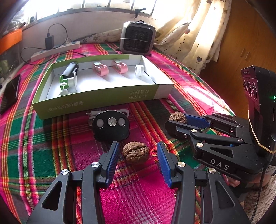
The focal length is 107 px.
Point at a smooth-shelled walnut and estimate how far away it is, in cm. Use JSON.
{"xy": [136, 152], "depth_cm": 10.4}
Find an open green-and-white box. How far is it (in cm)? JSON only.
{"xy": [103, 98], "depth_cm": 14.5}
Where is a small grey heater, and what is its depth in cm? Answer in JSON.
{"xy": [138, 38], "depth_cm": 29.6}
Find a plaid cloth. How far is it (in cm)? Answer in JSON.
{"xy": [51, 151], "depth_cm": 9.8}
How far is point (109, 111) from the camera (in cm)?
12.7
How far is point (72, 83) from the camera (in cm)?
14.9
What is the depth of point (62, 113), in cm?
12.8
